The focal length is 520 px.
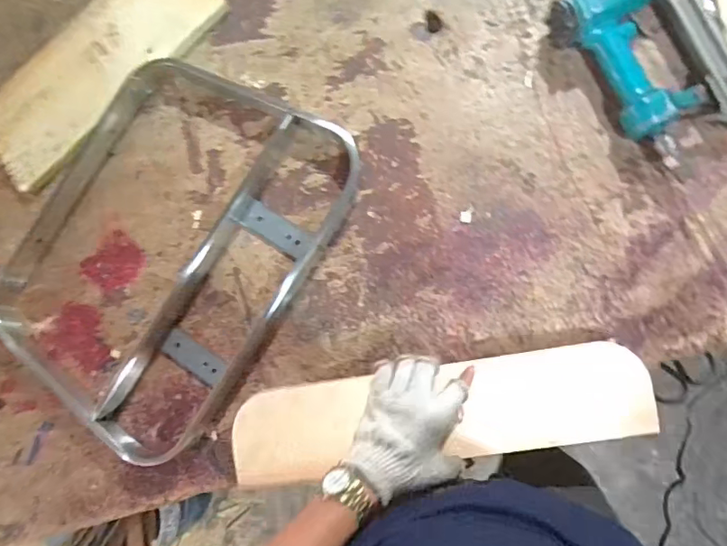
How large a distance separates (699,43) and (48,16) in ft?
2.657

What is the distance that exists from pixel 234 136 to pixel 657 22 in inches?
20.76

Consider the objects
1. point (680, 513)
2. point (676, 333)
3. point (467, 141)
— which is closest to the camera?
point (676, 333)

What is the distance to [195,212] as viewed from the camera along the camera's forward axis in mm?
681

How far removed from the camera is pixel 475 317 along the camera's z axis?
62.2 centimetres

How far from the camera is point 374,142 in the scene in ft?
2.217

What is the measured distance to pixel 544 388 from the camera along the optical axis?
1.853 feet

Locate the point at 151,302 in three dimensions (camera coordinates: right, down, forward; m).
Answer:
(-0.271, 0.040, 0.663)

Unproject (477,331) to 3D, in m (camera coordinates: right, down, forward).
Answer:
(0.135, 0.071, 0.618)

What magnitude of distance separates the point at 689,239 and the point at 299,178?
0.466m

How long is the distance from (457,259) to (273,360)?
25.9 cm

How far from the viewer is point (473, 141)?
2.170 feet

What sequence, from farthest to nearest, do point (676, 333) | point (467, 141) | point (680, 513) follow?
point (680, 513)
point (467, 141)
point (676, 333)

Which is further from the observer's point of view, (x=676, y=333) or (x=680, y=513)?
(x=680, y=513)

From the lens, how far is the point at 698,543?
3.734ft

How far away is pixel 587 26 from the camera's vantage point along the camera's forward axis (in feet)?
1.988

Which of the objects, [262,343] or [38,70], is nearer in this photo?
[262,343]

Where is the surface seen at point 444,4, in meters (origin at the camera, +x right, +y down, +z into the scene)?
(0.101, -0.335, 0.690)

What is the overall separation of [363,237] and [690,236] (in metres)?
0.376

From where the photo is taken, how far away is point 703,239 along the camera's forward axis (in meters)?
0.598

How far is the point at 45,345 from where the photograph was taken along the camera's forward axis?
67.4cm

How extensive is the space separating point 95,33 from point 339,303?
48.2cm
